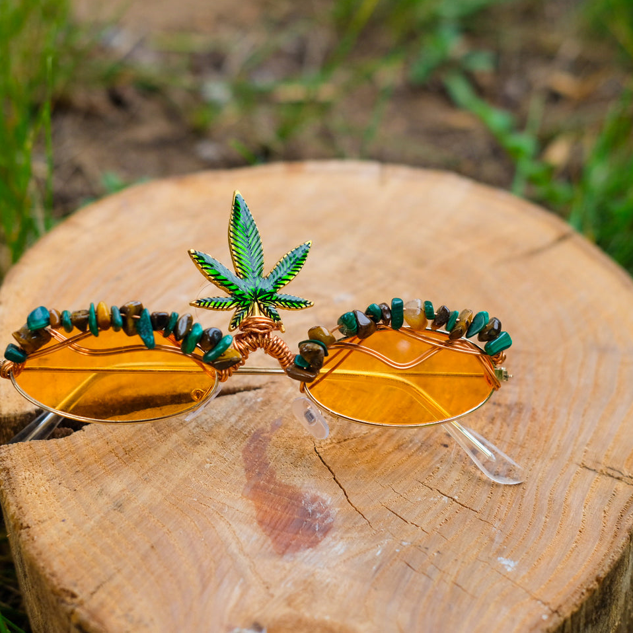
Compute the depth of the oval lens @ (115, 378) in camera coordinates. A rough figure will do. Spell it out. eleven inches
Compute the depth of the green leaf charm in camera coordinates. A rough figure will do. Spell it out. eleven inches
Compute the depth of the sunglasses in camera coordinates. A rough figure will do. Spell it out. eleven inches
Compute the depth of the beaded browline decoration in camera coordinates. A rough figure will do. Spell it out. eleven inches
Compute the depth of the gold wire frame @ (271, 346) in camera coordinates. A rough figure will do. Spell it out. eleven inches
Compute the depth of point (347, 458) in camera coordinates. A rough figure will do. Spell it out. eleven inches
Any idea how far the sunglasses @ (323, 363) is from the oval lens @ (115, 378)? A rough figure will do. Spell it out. two inches
